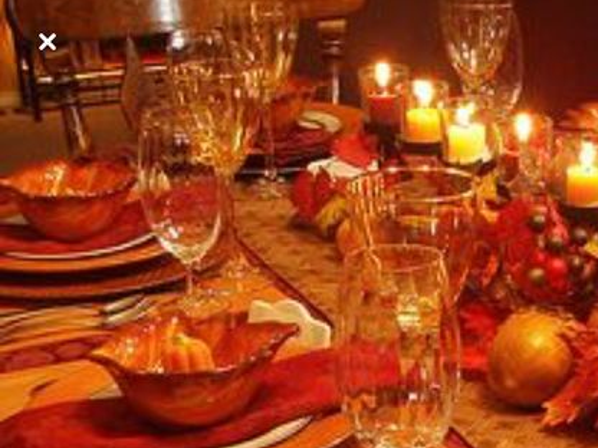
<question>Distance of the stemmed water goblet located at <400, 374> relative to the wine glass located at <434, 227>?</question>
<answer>0.28 meters or so.</answer>
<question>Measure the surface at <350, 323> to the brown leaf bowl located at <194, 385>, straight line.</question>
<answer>About 0.16 meters.</answer>
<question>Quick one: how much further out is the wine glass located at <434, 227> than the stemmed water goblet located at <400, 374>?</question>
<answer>Estimated 0.26 meters.</answer>
